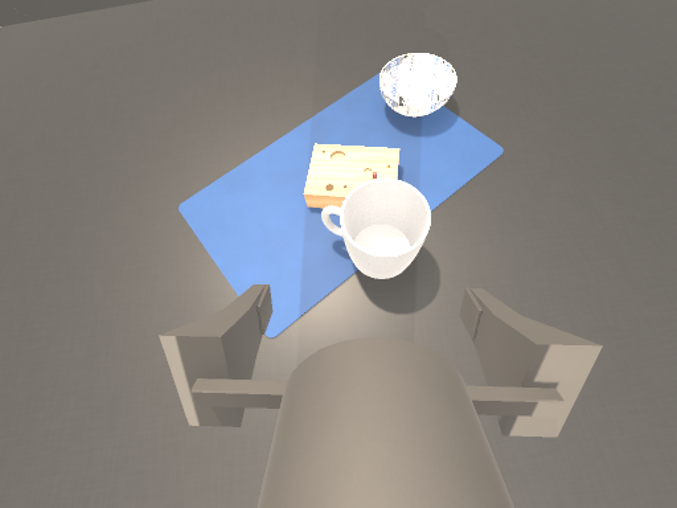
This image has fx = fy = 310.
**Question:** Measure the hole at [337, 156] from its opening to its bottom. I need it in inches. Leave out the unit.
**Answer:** 0.2

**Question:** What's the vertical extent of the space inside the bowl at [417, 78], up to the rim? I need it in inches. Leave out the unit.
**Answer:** 1.9

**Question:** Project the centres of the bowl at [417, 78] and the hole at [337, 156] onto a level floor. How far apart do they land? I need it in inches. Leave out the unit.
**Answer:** 7.0

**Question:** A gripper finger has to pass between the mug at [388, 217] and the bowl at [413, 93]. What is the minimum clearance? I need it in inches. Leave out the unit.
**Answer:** 6.5

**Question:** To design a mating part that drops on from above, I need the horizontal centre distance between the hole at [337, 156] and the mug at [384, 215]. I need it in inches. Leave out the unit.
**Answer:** 5.8

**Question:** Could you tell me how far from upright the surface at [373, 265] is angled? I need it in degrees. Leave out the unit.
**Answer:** 3

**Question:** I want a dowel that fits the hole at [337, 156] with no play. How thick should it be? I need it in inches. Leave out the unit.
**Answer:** 0.9

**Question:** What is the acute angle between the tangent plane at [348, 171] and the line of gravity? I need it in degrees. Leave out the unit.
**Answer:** 90

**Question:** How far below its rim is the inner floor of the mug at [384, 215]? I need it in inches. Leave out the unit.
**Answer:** 3.6

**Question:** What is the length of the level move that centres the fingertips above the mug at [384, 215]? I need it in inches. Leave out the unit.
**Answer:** 5.2

